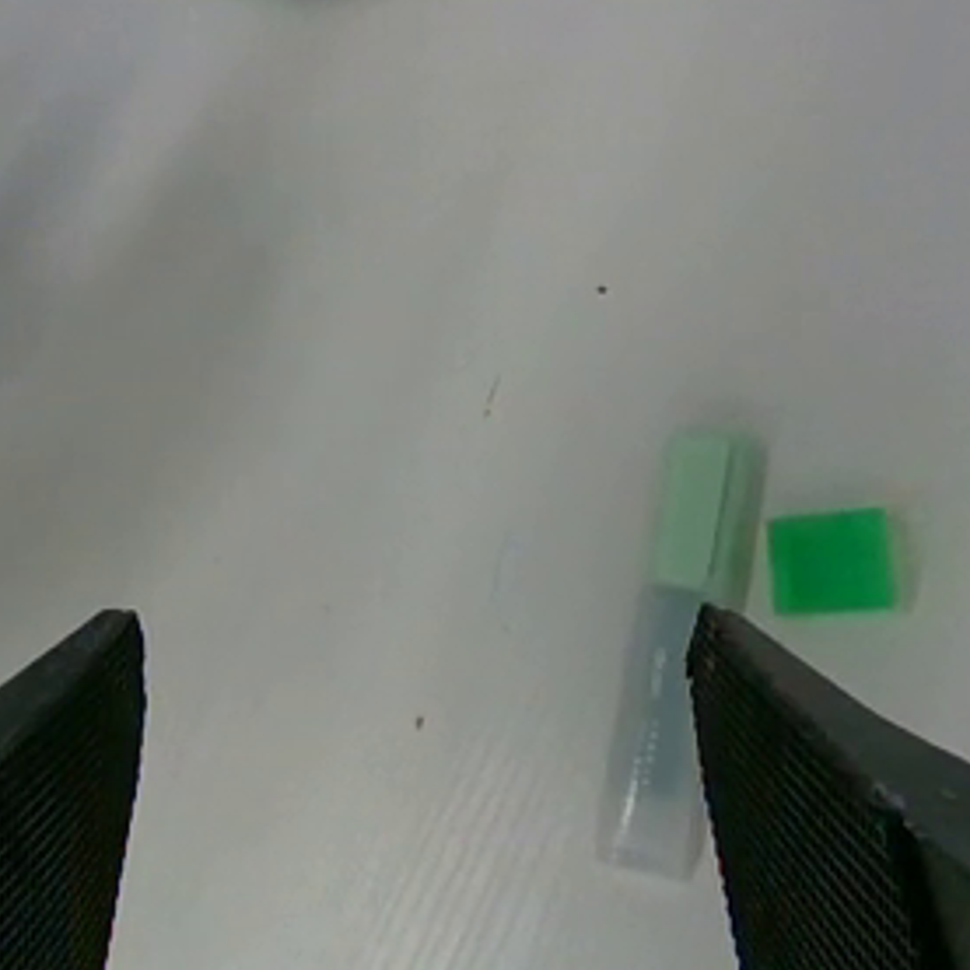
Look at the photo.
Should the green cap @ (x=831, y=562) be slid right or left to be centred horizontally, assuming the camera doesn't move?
Left
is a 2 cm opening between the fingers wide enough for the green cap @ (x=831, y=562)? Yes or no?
No
